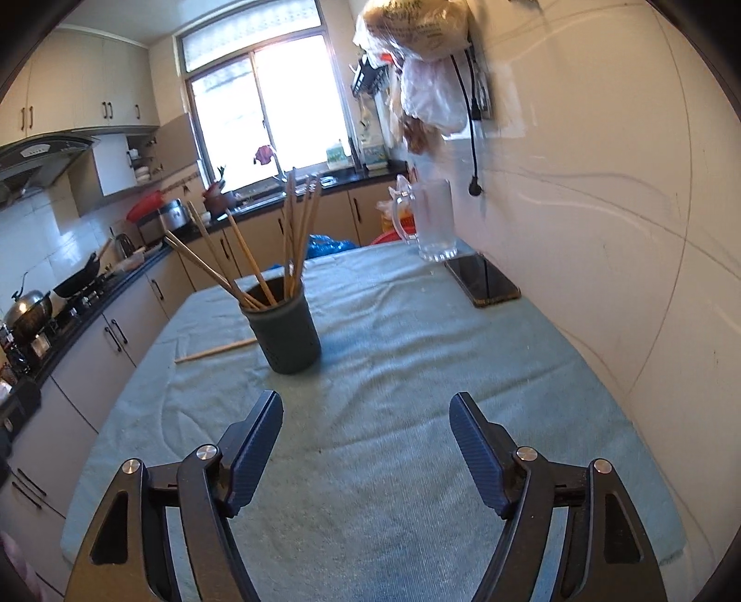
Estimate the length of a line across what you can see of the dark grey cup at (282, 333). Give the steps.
Physical size ≈ 12.4 cm
Edge pixels: (267, 280), (294, 373)
Size in pixels = √((294 - 267)² + (373 - 280)²) = 97 px
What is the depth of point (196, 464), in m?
0.06
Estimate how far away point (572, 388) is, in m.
0.23
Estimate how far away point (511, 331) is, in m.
0.33
